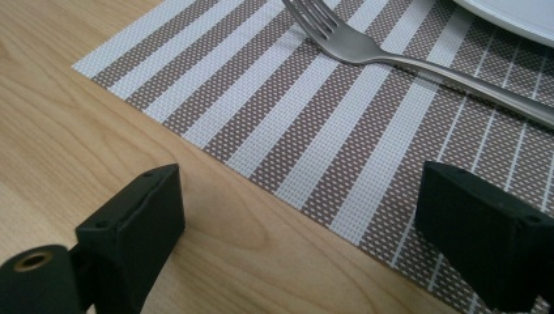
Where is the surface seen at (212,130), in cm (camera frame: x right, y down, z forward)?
(-2.7, -1.1, 11.9)

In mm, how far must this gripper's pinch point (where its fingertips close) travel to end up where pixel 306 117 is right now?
26

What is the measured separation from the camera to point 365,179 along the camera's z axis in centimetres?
10.9

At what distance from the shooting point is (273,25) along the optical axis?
151mm

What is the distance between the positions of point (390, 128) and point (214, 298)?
0.09 meters

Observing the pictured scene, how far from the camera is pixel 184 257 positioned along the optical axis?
0.10 meters

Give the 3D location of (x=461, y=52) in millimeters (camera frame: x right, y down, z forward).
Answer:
(94, -53, 143)

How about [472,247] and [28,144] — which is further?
[28,144]

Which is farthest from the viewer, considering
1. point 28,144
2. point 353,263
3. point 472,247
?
point 28,144

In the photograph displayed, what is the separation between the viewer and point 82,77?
133 millimetres

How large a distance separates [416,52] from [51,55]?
18.2cm

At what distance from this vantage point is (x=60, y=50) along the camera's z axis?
0.464 feet

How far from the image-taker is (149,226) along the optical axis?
66mm

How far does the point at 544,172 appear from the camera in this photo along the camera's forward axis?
11.1cm

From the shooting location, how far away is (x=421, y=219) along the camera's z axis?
9.6cm

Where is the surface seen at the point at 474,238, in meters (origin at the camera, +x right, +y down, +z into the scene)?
(0.047, 0.019, 0.067)

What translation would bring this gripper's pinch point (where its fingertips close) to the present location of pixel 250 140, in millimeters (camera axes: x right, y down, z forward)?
(-20, -13, 4)

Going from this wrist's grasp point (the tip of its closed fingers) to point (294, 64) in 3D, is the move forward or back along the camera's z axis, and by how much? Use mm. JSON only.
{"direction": "forward", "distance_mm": 25}

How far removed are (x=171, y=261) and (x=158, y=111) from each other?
64 mm

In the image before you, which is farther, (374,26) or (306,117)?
(374,26)

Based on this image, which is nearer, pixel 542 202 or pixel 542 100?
pixel 542 202

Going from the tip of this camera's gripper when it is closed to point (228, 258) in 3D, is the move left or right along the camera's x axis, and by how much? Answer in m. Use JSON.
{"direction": "left", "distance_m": 0.025}

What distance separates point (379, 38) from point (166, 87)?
0.360ft

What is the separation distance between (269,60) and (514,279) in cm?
12.0

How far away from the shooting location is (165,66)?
5.37 inches

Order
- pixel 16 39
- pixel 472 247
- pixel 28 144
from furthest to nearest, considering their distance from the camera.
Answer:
pixel 16 39
pixel 28 144
pixel 472 247

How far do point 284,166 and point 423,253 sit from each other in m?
0.06
